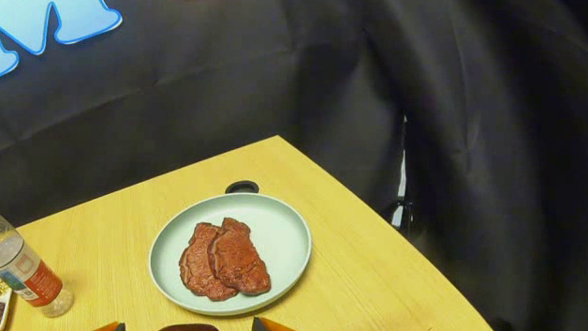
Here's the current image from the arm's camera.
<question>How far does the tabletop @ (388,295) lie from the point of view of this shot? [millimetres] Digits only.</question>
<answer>296</answer>
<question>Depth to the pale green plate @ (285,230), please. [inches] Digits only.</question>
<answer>15.0</answer>
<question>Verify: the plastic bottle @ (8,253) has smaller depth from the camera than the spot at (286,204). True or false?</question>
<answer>True.</answer>
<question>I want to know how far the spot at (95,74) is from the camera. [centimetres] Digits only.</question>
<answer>50.0</answer>
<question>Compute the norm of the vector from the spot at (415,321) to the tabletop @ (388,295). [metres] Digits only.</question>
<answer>0.048</answer>
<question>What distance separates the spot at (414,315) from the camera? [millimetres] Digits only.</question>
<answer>270</answer>
